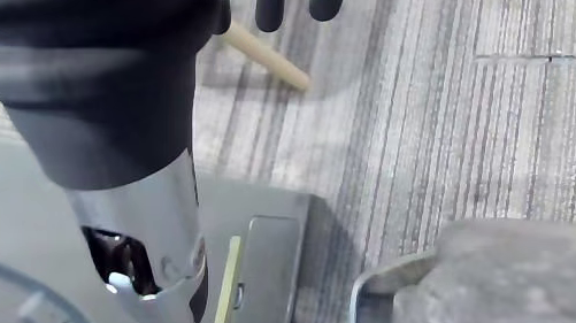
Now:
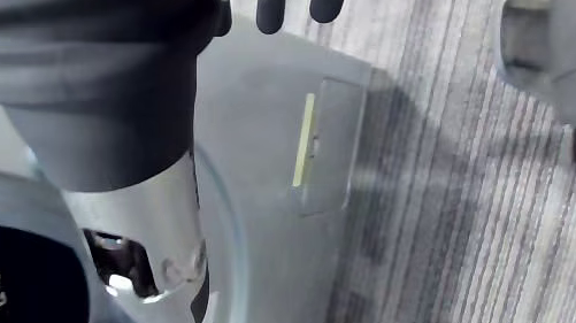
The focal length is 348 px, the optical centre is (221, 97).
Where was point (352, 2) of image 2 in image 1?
[295, 126]
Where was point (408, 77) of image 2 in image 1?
[346, 211]
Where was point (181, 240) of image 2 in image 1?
on the gripper
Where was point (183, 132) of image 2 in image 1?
on the gripper
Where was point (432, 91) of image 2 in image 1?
[369, 230]
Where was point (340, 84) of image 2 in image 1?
[273, 220]
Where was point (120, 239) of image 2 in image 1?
on the gripper
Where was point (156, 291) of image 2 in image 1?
on the gripper
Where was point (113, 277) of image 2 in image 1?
on the gripper
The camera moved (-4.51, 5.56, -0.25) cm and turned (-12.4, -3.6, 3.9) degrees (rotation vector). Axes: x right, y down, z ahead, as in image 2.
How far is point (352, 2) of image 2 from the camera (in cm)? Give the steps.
Match in image 1: (295, 126)
Lens distortion: small
Without the rotation = (295, 126) rotated by (12.4, 3.6, -3.9) degrees = (318, 44)
Parallax in y = 44 - 2 = 42 px
Pixels from centre = 44 - 97 = -53 px
Depth = (focal length * move down - pixels from centre * move ahead) / parallax = (348 * 5.56 - (-53) * (-0.25)) / 42 = (1934.88 - 13.25) / 42 = 1921.63 / 42 = 45.8 cm
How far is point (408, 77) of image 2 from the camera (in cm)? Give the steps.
Match in image 1: (346, 211)
Lens distortion: small
Without the rotation = (346, 211) rotated by (12.4, 3.6, -3.9) degrees = (370, 125)
Parallax in y = 125 - 77 = 48 px
Pixels from centre = 125 - 97 = 28 px
Depth = (focal length * move down - pixels from centre * move ahead) / parallax = (348 * 5.56 - 28 * (-0.25)) / 48 = (1934.88 - (-7)) / 48 = 1941.88 / 48 = 40.5 cm
